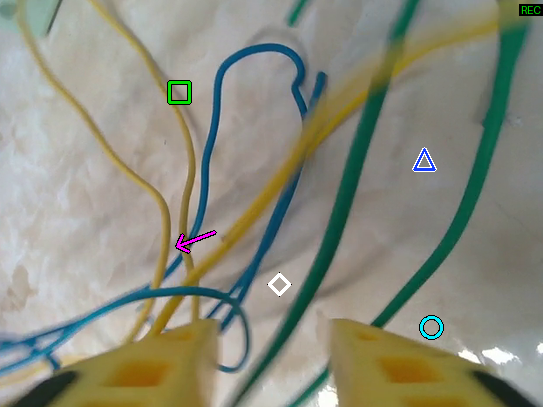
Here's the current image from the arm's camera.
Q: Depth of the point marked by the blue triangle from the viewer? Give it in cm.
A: approximately 11.2 cm
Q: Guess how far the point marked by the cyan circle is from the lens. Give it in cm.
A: approximately 11.6 cm
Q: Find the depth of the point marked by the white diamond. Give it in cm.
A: approximately 14.3 cm
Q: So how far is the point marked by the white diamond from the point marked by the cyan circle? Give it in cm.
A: approximately 5.9 cm
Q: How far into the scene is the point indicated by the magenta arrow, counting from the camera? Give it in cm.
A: approximately 16.9 cm
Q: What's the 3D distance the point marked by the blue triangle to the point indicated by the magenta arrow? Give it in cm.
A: approximately 11.8 cm
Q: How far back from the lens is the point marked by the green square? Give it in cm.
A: approximately 15.8 cm
